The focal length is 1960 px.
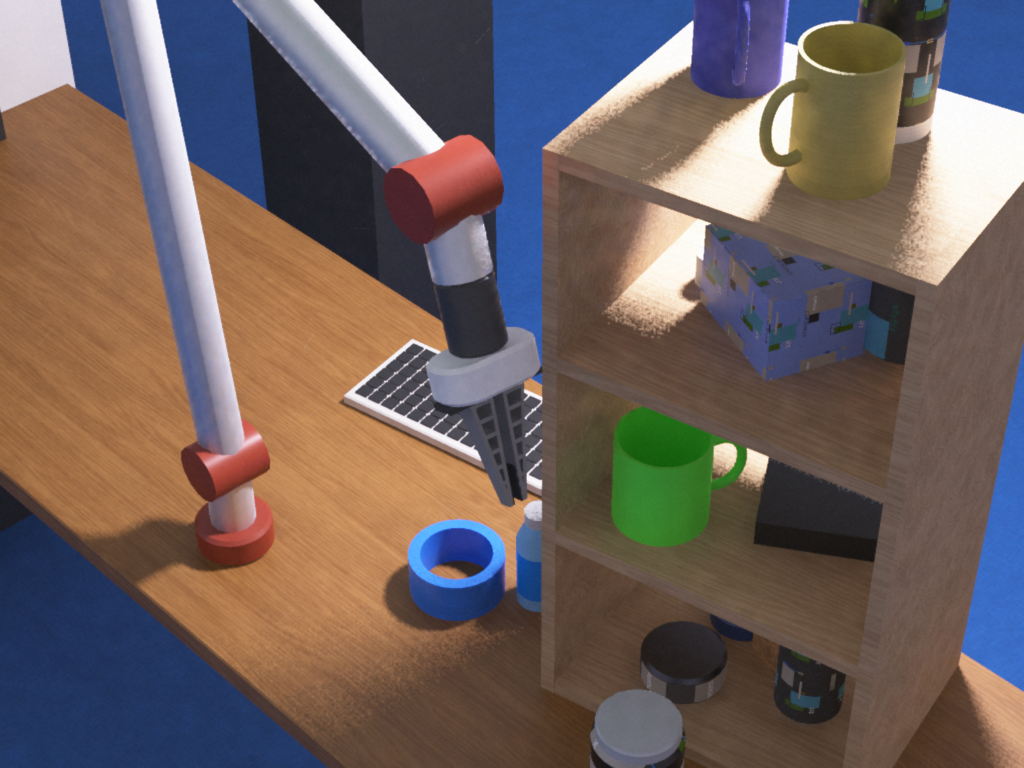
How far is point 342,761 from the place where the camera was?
1.87 meters

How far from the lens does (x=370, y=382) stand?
7.499 ft

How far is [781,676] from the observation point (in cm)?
186.4

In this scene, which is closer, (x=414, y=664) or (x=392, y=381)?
(x=414, y=664)

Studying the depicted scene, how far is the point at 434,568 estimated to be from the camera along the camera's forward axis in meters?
2.07

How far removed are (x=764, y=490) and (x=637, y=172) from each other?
0.41 metres

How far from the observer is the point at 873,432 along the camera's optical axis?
1.59m

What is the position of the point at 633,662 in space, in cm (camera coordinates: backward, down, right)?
(-194.7, 27.7, 12.1)

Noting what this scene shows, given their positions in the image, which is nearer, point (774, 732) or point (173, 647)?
point (774, 732)

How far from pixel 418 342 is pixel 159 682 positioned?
79.3 cm

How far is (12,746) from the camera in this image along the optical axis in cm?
274.6

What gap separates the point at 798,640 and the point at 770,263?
12.96 inches

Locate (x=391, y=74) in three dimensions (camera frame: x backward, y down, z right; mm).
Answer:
(-2932, -464, -181)

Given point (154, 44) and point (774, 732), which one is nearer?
point (154, 44)

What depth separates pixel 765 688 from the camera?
1919mm

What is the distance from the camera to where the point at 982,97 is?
4.07m

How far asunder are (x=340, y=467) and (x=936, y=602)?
72.5cm
